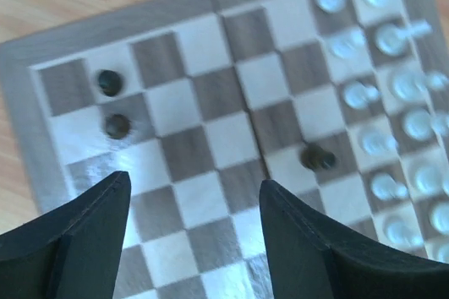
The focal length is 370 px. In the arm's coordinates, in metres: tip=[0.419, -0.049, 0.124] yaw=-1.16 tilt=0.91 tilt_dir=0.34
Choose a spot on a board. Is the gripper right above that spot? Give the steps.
Board: at (237, 79)
Going straight down, the gripper lands at: (183, 172)
Error right in the image ≈ 0.034 m
Error up in the image ≈ 0.060 m
Image right, in the arm's axes = (cos(yaw), sin(yaw)) = (cos(-1.16), sin(-1.16)) = (0.399, -0.917)
Image up, in the arm's axes = (-sin(yaw), cos(yaw)) = (0.917, 0.399)
Move = error right × image right + error up × image up = 0.034 × (0.399, -0.917) + 0.060 × (0.917, 0.399) = (0.069, -0.007) m
Target = tip + move = (0.419, -0.049) + (0.069, -0.007) = (0.488, -0.056) m
Distance to move = √(0.069² + (-0.007)²) = 0.069 m
Lined up (within 0.02 m)? 0.069 ≥ 0.02, so no
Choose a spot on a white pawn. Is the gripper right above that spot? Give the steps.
White pawn: at (389, 189)
Going straight down, the gripper lands at: (183, 172)
Error right in the image ≈ 0.133 m
Error up in the image ≈ -0.009 m
Image right, in the arm's axes = (cos(yaw), sin(yaw)) = (cos(-1.16), sin(-1.16)) = (0.399, -0.917)
Image up, in the arm's axes = (-sin(yaw), cos(yaw)) = (0.917, 0.399)
Move = error right × image right + error up × image up = 0.133 × (0.399, -0.917) + (-0.009) × (0.917, 0.399) = (0.045, -0.126) m
Target = tip + move = (0.419, -0.049) + (0.045, -0.126) = (0.464, -0.175) m
Distance to move = √(0.045² + (-0.126)²) = 0.134 m
Lined up (within 0.02 m)? 0.134 ≥ 0.02, so no
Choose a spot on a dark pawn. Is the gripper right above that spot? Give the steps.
Dark pawn: at (319, 160)
Going straight down, the gripper lands at: (183, 172)
Error right in the image ≈ 0.078 m
Error up in the image ≈ 0.010 m
Image right, in the arm's axes = (cos(yaw), sin(yaw)) = (cos(-1.16), sin(-1.16)) = (0.399, -0.917)
Image up, in the arm's axes = (-sin(yaw), cos(yaw)) = (0.917, 0.399)
Move = error right × image right + error up × image up = 0.078 × (0.399, -0.917) + 0.010 × (0.917, 0.399) = (0.040, -0.068) m
Target = tip + move = (0.419, -0.049) + (0.040, -0.068) = (0.459, -0.117) m
Distance to move = √(0.040² + (-0.068)²) = 0.079 m
Lined up (within 0.02 m)? 0.079 ≥ 0.02, so no
